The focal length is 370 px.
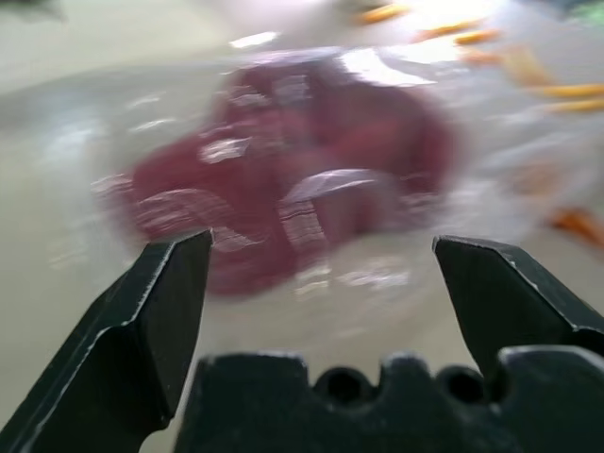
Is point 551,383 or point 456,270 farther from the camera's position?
point 456,270

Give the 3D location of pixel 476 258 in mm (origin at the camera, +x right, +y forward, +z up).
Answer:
(40, 82, -7)

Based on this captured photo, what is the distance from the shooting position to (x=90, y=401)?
0.053m

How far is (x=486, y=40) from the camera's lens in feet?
1.255

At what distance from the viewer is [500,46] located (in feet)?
1.223

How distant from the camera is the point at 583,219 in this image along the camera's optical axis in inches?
9.41

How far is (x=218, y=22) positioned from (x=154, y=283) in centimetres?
41.0

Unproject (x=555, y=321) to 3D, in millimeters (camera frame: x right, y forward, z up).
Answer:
(42, 60, -16)

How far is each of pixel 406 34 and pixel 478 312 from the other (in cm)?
37.9

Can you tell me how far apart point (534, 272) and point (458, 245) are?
22 mm

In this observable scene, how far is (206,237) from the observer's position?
98mm

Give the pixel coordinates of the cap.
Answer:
(292,190)

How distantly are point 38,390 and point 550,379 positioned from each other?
70 mm

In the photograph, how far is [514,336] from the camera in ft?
0.229

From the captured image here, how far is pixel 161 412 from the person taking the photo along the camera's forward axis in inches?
2.57

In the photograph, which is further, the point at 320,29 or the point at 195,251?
the point at 320,29

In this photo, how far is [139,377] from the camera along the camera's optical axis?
61 mm

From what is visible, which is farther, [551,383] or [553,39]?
[553,39]
